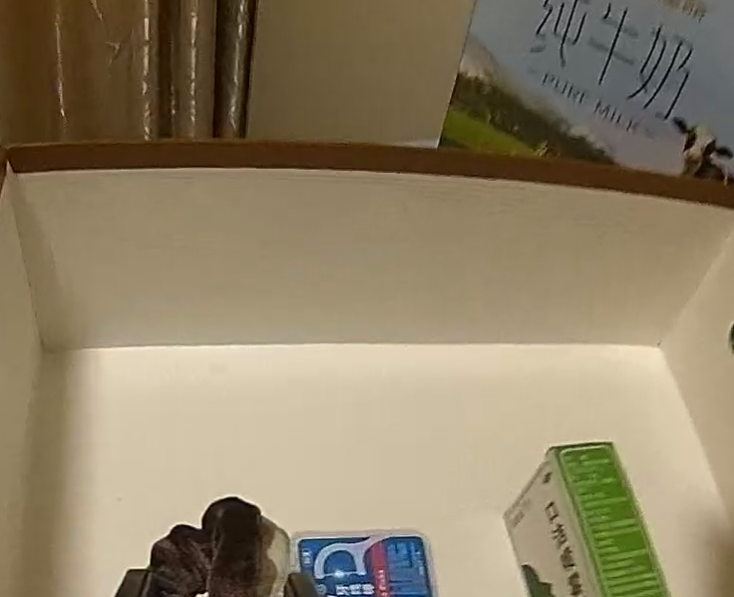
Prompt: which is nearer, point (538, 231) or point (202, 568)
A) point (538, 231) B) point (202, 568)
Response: B

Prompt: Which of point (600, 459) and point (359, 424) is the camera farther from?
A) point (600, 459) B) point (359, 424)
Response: B

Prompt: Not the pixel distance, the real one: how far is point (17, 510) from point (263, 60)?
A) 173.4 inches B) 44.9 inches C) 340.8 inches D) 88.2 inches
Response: B

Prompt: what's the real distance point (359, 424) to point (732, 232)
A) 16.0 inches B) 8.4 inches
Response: B

